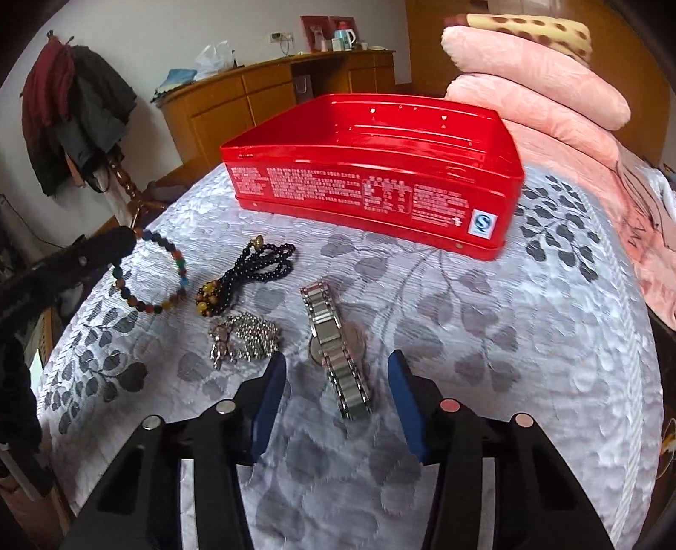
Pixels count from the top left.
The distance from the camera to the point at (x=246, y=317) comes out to 6 inches.
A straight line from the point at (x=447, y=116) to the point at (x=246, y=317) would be 13 inches long.
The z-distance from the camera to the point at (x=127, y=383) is 5 inches.
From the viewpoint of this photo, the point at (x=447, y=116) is 11 inches away.
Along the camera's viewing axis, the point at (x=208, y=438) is 2 inches out.
